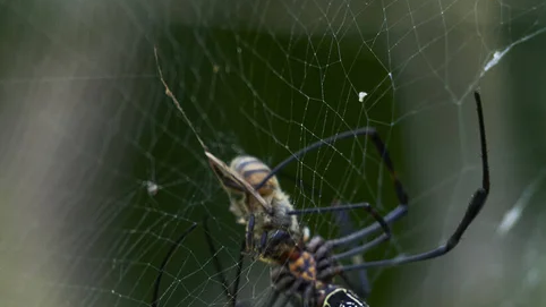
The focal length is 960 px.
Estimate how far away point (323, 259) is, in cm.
15.5
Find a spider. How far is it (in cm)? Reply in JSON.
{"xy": [310, 258], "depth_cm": 15.2}
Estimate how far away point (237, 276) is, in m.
0.129
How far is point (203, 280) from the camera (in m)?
0.125
